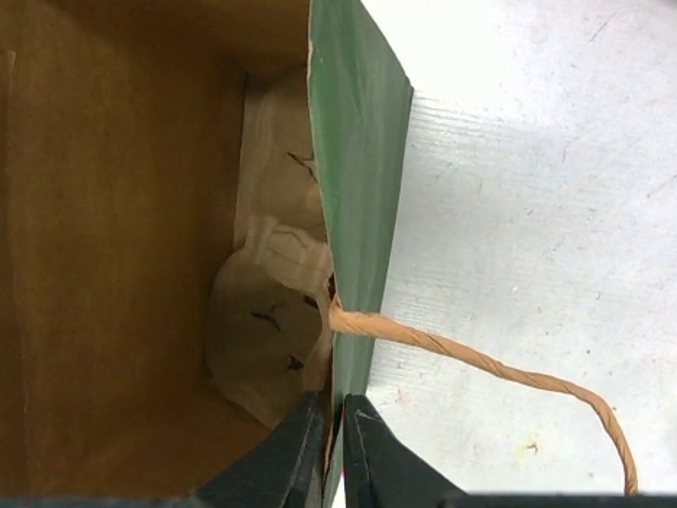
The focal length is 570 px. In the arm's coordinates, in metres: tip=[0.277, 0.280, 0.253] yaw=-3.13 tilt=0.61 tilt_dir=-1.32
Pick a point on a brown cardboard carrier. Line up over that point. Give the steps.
Brown cardboard carrier: pixel (61, 120)
Going straight down, the gripper lands at: (395, 260)
Gap right in the image ≈ -0.108 m
Gap up in the image ≈ 0.075 m
Image right, in the arm's axes = (cos(yaw), sin(yaw)) = (cos(-3.13), sin(-3.13)) = (-1.000, -0.012)
Image up, in the arm's axes = (-sin(yaw), cos(yaw)) = (0.012, -1.000)
Move = gap right * image right + gap up * image up = -0.108 * (-1.000, -0.012) + 0.075 * (0.012, -1.000) = (0.109, -0.074) m
New position = tip + move = (0.277, 0.280) + (0.109, -0.074) = (0.386, 0.206) m
Length of the move = sqrt(0.109^2 + (-0.074)^2) = 0.132 m
Lined up to begin with (within 0.02 m)? 0.132 >= 0.02, so no
